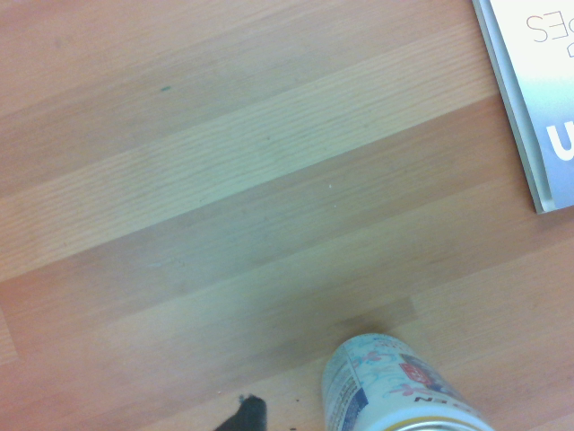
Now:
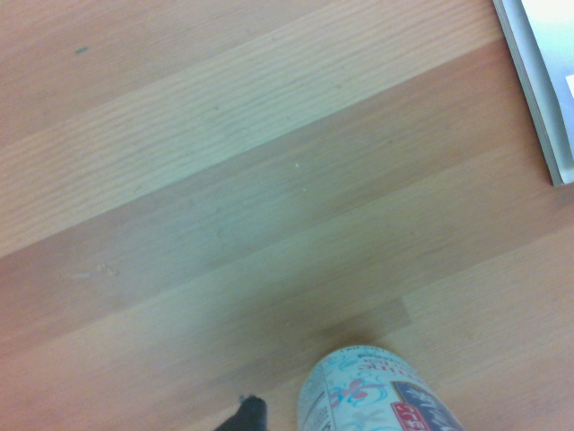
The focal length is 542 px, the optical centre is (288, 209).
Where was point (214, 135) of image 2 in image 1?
[266, 159]
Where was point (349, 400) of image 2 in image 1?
[367, 362]
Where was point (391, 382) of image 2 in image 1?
[399, 354]
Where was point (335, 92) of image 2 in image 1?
[363, 130]
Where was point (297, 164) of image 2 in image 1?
[330, 185]
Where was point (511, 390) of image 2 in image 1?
[497, 377]
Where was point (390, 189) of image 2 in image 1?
[404, 209]
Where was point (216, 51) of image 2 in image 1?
[271, 94]
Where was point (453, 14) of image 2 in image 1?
[460, 73]
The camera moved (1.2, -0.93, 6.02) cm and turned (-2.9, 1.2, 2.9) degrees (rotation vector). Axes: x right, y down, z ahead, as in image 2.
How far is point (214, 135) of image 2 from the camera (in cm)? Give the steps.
Match in image 1: (266, 159)
Lens distortion: small
Corrected for the turn = (266, 159) rotated by (2.9, -1.2, -2.9) degrees = (251, 133)
Disparity in x = 251 − 214 = 37 px
Pixels from centre = 251 − 288 = -37 px
Depth = (focal length × move right − pixels from centre × move ahead) / disparity = (542 × 1.2 − (-37) × 6.02) / 37 = (650.4 − (-222.74)) / 37 = 873.14 / 37 = 23.6 cm
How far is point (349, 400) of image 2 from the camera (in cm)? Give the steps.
Match in image 1: (367, 362)
Lens distortion: small
Corrected for the turn = (367, 362) rotated by (2.9, -1.2, -2.9) degrees = (361, 329)
Disparity in y = 329 − 400 = -71 px
Pixels from centre = 329 − 209 = 120 px
Depth = (focal length × move down − pixels from centre × move ahead) / disparity = (542 × (-0.93) − 120 × 6.02) / (-71) = (-504.06 − 722.4) / (-71) = -1226.46 / (-71) = 17.3 cm
